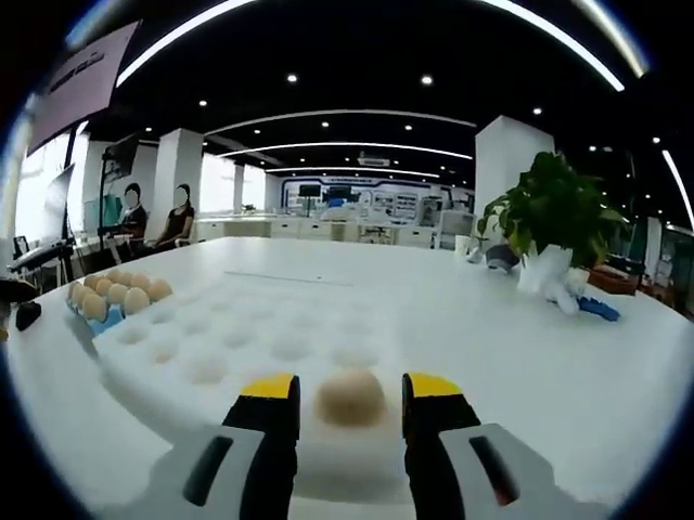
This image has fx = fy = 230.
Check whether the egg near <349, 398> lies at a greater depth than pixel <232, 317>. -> No
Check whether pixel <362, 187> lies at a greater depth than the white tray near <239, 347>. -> Yes
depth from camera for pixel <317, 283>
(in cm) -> That's 45.4 centimetres.
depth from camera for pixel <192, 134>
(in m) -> The depth is 3.184 metres.
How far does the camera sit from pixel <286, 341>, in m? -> Roughly 0.188 metres.
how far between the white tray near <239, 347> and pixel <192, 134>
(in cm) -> 513.7 centimetres or so.
